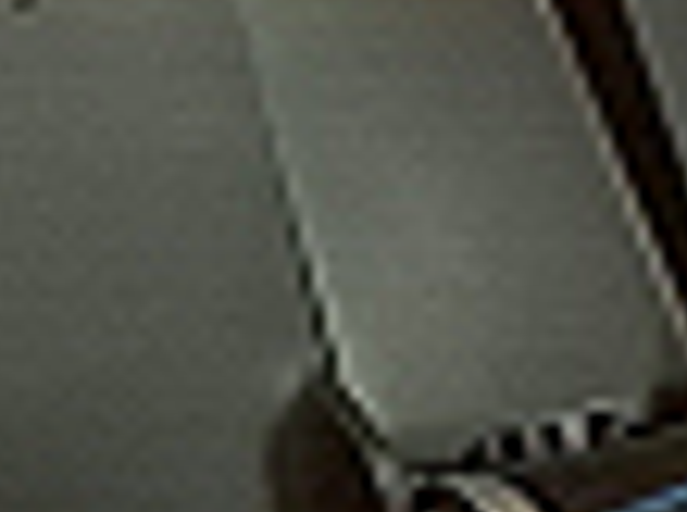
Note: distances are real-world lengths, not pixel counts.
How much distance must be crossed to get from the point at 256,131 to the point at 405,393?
12.8 centimetres

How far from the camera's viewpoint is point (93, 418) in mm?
423

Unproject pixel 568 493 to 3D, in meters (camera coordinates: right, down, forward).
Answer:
(0.073, 0.078, 0.384)

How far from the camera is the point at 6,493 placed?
407 mm

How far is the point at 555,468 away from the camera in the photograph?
40.1cm

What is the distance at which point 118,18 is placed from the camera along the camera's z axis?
1.568 ft

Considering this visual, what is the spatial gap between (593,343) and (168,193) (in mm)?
207

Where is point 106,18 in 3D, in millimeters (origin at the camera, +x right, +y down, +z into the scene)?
(-102, -102, 476)

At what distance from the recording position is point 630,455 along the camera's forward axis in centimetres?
40.8

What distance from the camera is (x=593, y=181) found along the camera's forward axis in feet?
1.845

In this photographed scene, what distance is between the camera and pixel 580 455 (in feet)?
1.347

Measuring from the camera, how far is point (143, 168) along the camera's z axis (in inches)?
18.07

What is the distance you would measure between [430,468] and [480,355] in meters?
0.060

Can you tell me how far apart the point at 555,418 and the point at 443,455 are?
0.059 m

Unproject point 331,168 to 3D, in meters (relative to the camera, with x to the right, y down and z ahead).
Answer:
(-0.007, -0.040, 0.524)

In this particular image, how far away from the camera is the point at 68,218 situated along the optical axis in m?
0.444

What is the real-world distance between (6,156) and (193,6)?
10.8 cm

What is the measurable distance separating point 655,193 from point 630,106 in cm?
4.5
